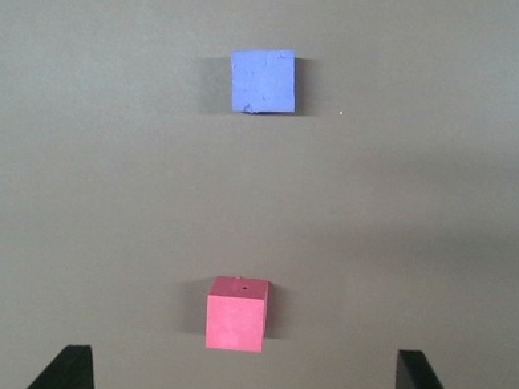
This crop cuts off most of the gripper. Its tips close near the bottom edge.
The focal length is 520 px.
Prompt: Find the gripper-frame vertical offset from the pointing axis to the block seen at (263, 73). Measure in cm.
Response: up by 14.0

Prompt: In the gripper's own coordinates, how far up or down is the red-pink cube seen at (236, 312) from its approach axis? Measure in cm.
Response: down by 10.4

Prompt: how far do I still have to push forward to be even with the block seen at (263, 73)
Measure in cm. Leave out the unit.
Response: 35.2

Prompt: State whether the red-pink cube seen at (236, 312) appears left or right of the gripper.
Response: left

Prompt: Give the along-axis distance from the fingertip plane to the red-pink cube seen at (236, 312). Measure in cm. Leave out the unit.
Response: 36.6

